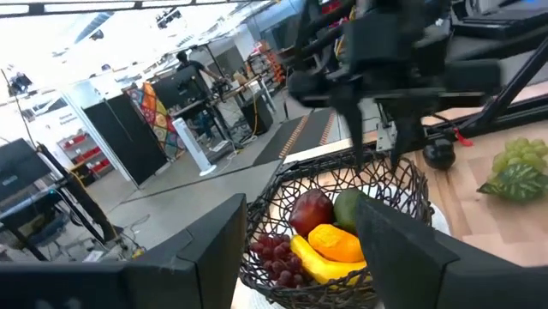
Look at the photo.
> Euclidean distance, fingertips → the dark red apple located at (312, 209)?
approximately 38.3 centimetres
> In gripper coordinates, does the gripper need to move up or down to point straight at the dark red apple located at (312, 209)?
down
